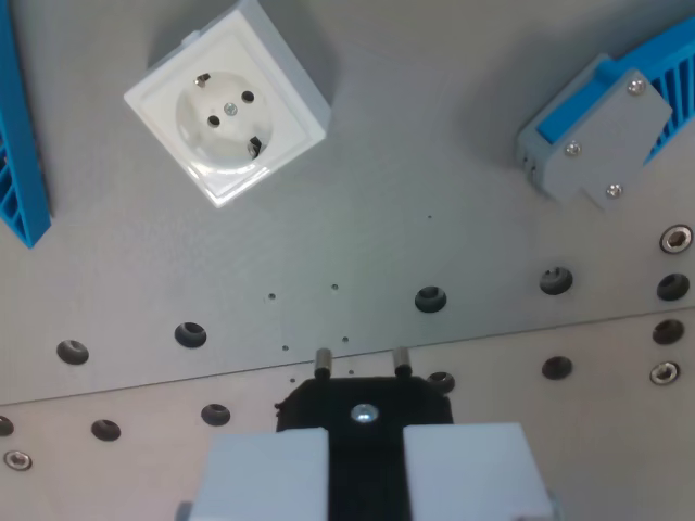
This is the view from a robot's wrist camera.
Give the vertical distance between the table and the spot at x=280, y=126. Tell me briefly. Relative to the table, the height of the spot at x=280, y=126 is 5.0 centimetres.
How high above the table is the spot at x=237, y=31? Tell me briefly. Relative to the table, the height of the spot at x=237, y=31 is 4.7 centimetres.
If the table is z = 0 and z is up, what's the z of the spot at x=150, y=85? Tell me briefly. Measured up from the table, the spot at x=150, y=85 is at 4.8 centimetres.
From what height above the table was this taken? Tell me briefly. The lens's height over the table is 32.1 centimetres.
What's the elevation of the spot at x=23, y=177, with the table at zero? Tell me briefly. The spot at x=23, y=177 is 2.3 centimetres above the table.
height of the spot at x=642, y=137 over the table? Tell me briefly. Relative to the table, the height of the spot at x=642, y=137 is 4.0 centimetres.
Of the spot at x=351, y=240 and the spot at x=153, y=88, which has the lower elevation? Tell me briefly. Of the spot at x=351, y=240 and the spot at x=153, y=88, the spot at x=351, y=240 is lower.
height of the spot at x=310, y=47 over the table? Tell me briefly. The spot at x=310, y=47 is 0.0 centimetres above the table.
